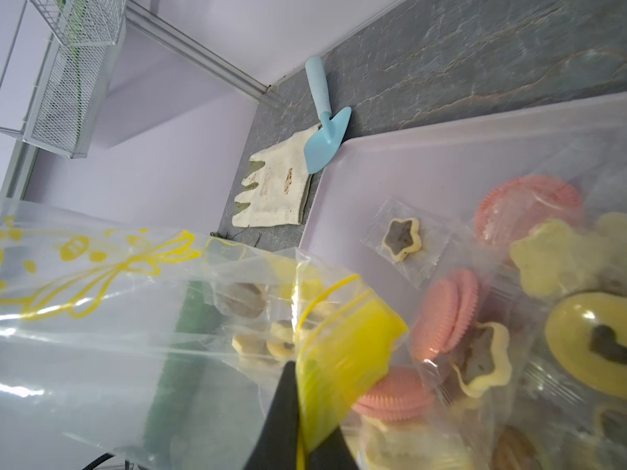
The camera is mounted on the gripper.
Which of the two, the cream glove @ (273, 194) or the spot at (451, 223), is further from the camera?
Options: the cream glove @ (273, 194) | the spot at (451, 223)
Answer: the cream glove @ (273, 194)
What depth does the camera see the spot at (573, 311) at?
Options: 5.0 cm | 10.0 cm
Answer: 10.0 cm
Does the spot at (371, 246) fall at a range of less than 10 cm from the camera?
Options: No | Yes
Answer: No
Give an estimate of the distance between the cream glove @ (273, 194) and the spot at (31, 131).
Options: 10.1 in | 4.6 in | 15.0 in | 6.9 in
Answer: 15.0 in
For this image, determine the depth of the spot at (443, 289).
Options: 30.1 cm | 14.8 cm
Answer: 14.8 cm
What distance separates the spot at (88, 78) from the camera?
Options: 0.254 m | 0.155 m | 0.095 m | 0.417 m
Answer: 0.417 m
